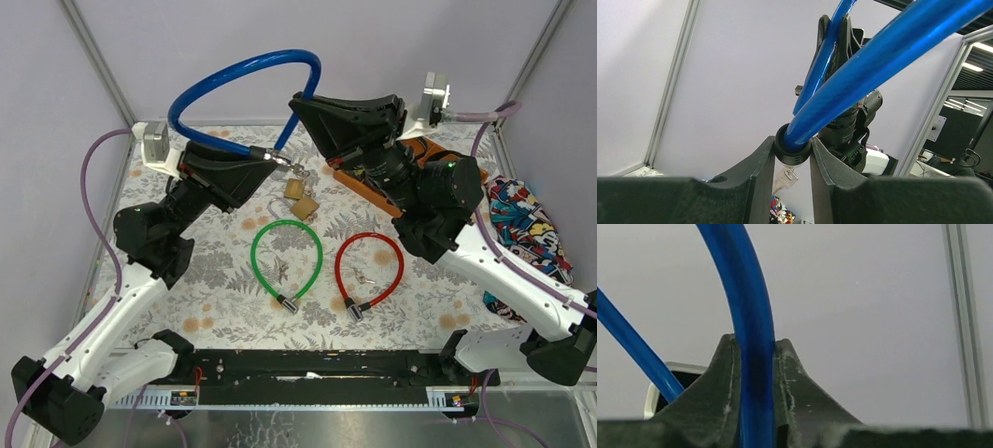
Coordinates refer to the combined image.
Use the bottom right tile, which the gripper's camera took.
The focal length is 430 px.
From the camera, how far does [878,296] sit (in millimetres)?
821

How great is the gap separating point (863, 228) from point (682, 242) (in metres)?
0.336

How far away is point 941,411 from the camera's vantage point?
0.898 m

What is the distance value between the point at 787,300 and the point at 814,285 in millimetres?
57

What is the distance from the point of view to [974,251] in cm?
83.5

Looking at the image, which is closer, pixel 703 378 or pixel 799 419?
pixel 799 419

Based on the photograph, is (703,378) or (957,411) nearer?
(703,378)

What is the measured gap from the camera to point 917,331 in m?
0.858

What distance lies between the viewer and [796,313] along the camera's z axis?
769 mm

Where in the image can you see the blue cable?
[754, 321]

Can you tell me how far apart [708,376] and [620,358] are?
2.045 ft

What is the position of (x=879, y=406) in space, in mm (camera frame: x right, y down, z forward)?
(160, 131, 848)

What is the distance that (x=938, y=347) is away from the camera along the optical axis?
880mm

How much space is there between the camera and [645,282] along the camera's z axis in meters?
0.671

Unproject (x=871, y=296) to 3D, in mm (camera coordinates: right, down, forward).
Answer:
(141, -74, 816)

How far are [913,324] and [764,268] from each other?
0.319 m

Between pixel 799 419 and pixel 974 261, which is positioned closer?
pixel 799 419

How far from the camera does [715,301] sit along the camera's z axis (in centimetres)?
71.5
